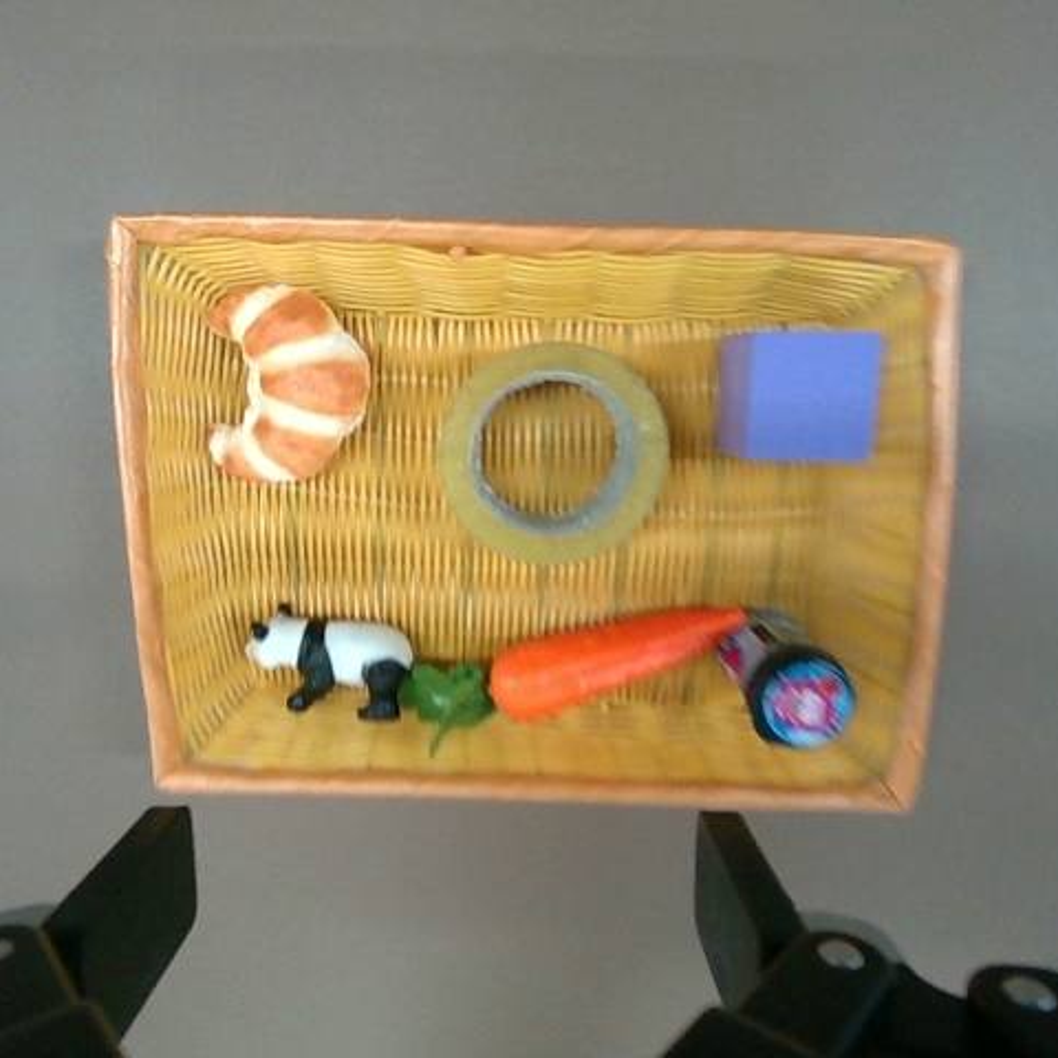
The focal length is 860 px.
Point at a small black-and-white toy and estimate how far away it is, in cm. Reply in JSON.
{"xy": [331, 651], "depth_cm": 46.0}
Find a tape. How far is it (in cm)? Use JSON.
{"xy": [602, 523], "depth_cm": 43.2}
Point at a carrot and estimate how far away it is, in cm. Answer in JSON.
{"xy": [547, 673], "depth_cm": 46.0}
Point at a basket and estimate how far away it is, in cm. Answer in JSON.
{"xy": [836, 545], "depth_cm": 47.0}
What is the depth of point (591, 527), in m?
0.432
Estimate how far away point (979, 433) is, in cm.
47.3
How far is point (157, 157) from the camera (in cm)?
44.7
